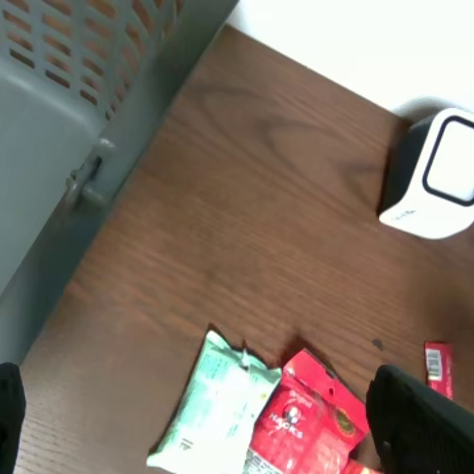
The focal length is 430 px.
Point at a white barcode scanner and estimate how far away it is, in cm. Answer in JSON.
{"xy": [443, 163], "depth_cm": 44.4}
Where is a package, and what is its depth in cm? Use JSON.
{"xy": [232, 383], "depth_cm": 39.9}
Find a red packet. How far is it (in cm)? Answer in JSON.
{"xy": [440, 353], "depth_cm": 48.3}
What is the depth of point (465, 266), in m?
0.516
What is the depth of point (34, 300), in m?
0.142
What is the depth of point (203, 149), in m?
0.463
